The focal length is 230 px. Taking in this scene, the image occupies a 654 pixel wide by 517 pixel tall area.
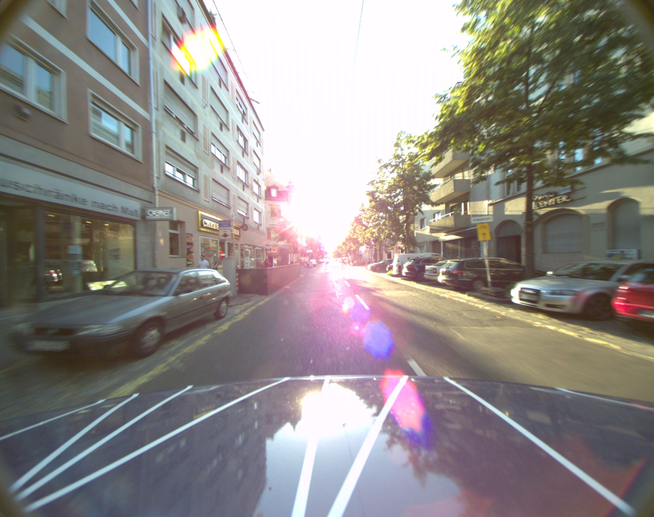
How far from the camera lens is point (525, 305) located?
20.0ft

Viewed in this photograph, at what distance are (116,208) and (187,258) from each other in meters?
4.16

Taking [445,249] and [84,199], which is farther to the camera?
[445,249]

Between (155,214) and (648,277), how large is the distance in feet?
43.6

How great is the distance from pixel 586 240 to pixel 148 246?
63.9ft

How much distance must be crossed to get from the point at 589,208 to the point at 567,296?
8923mm

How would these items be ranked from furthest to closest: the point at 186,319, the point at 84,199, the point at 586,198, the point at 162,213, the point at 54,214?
1. the point at 586,198
2. the point at 162,213
3. the point at 84,199
4. the point at 54,214
5. the point at 186,319

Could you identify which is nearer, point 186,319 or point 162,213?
point 186,319

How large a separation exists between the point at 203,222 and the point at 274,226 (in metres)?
27.3

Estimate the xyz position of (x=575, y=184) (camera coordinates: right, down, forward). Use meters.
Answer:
(9.88, -3.06, 9.17)

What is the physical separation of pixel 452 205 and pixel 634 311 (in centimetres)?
2039

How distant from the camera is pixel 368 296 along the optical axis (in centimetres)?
1011

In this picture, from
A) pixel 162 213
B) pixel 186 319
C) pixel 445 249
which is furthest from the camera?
pixel 445 249

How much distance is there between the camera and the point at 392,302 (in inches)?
341

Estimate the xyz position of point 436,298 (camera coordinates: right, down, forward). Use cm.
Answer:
(470, 160, 1000)

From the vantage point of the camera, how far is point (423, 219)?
2950 cm

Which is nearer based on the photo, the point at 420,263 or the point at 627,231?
the point at 627,231

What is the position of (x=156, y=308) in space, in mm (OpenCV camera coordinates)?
(-3036, 838, 4062)

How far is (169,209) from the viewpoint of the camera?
10217mm

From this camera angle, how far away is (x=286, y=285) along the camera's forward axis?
48.6 feet

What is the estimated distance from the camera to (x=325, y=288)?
12.7m

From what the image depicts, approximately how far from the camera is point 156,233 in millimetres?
9409

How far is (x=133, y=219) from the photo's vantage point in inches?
320
